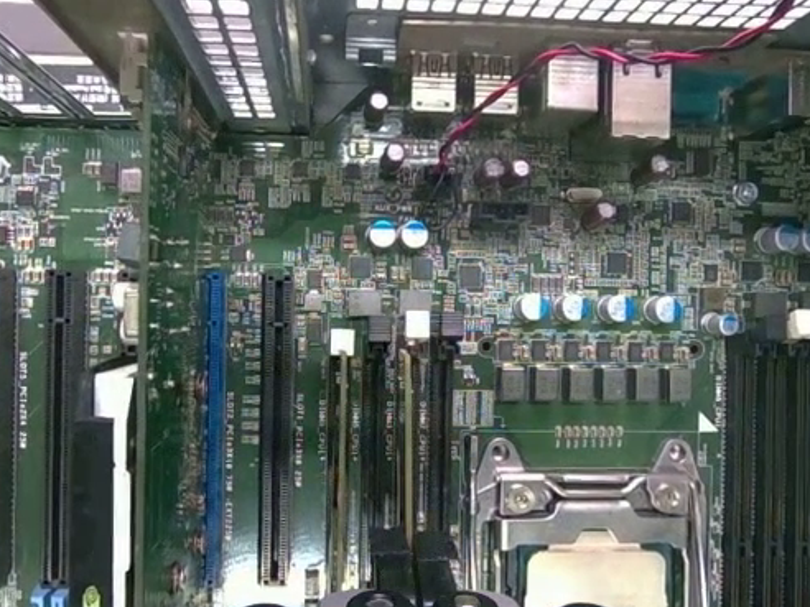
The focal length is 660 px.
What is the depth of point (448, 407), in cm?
19.6
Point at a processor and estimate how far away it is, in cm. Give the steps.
Pixel: (591, 586)
Edge pixels: (527, 578), (666, 580)
Span in the image = √((666 − 527)² + (580 − 578)²) = 139 px
Actual span ≈ 4.3 cm
Depth = focal length × actual span / span in the image = 660 × 4.3 / 139 = 20.4 cm
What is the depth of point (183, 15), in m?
0.118
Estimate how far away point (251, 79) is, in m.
0.152
